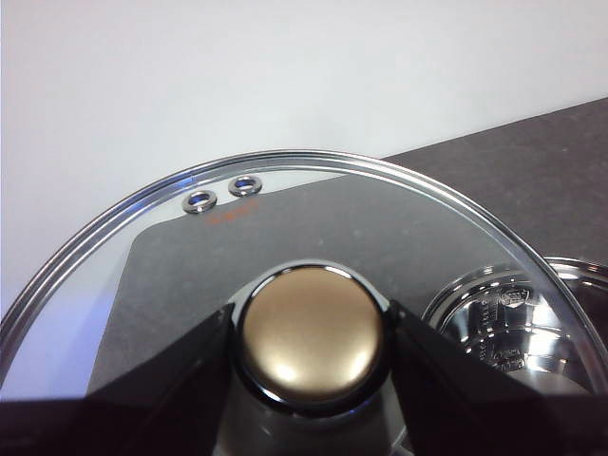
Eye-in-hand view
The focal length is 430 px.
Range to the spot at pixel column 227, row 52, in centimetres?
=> About 71.1 centimetres.
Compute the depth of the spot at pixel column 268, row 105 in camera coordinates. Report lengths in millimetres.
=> About 787 millimetres.
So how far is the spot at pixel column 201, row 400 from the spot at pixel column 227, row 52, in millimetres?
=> About 706 millimetres.
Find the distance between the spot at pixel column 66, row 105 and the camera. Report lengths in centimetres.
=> About 70.7 centimetres.
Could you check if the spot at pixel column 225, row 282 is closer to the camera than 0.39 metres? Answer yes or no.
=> No.
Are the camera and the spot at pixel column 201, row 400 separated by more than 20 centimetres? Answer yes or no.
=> No.
